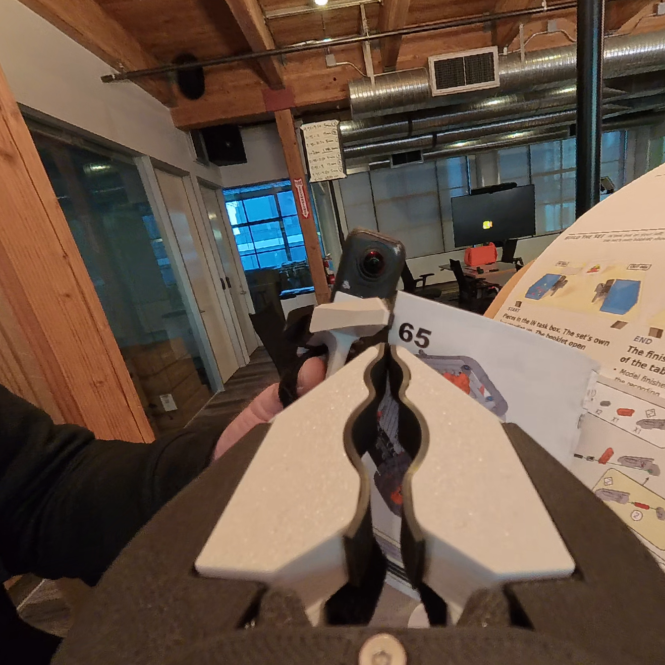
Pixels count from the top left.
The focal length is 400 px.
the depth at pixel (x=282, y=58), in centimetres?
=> 494.7 centimetres
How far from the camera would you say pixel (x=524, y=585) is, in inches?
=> 2.1 inches
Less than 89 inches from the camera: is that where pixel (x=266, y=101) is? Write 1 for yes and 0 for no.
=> 0
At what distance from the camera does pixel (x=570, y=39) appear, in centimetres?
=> 447.2 centimetres
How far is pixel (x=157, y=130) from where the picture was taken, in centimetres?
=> 468.6 centimetres
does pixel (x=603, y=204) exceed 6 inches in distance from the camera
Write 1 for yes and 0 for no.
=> 1
